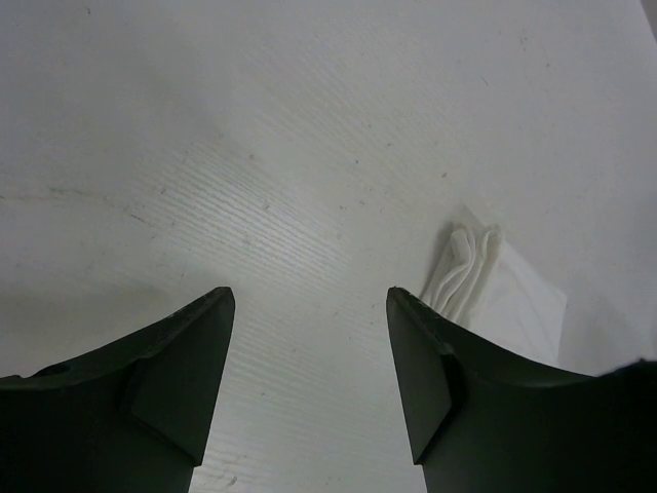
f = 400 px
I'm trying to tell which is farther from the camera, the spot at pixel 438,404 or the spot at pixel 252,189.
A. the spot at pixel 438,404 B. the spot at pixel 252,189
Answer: B
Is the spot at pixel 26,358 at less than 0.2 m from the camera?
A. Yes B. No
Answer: A
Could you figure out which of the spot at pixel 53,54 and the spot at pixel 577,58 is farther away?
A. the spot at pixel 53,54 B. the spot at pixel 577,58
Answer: B
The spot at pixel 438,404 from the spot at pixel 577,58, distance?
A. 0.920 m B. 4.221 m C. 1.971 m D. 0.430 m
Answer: D
